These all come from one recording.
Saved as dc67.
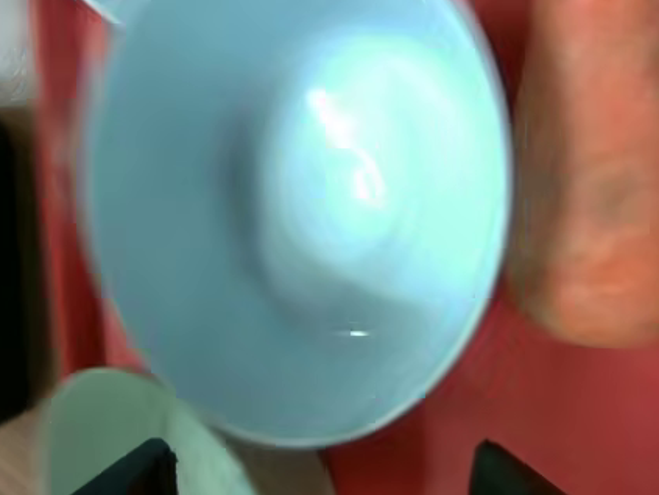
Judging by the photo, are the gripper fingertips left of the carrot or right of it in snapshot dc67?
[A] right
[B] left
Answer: B
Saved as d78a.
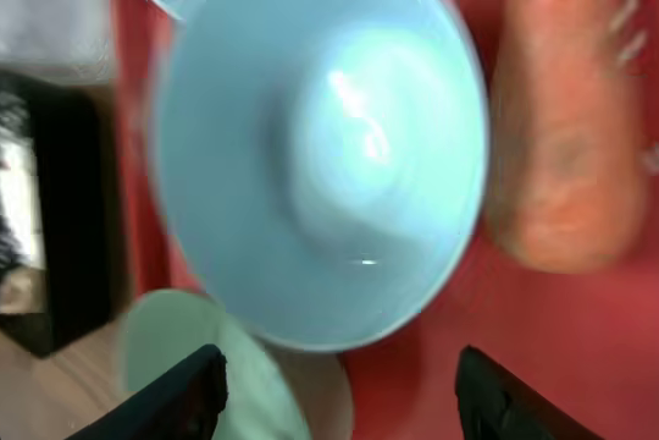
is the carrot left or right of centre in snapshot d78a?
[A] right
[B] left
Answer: A
